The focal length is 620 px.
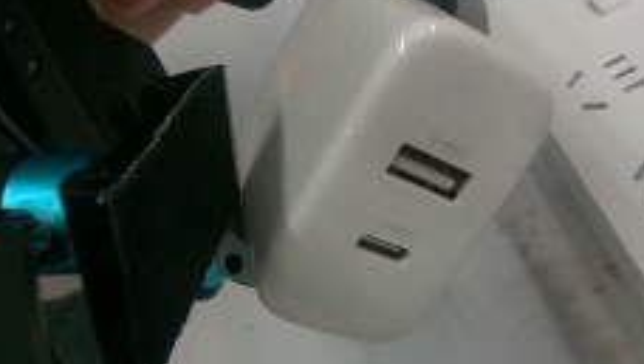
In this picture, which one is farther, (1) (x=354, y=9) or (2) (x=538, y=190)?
(2) (x=538, y=190)

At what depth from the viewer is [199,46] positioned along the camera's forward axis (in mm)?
359

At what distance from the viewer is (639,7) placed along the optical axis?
196 millimetres

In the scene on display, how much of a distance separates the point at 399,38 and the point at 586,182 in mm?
104

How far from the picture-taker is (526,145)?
0.100 meters

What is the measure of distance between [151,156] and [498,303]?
5.67 inches

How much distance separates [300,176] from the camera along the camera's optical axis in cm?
10.9

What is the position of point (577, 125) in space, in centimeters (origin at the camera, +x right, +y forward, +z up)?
(8.0, 18.3, 1.8)

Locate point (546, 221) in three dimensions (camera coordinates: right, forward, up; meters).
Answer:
(0.076, 0.202, -0.014)

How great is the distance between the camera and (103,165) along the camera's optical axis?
8.1cm

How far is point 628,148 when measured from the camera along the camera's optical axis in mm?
171

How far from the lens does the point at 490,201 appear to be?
10.6 cm

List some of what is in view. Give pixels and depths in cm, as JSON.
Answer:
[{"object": "white power strip", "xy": [625, 122], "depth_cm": 17.6}]

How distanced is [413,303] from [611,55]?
127 millimetres

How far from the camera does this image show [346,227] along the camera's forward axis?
4.28 inches

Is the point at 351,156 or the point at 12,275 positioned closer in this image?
the point at 12,275

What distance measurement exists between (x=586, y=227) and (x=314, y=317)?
117mm

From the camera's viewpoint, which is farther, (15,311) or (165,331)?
(165,331)
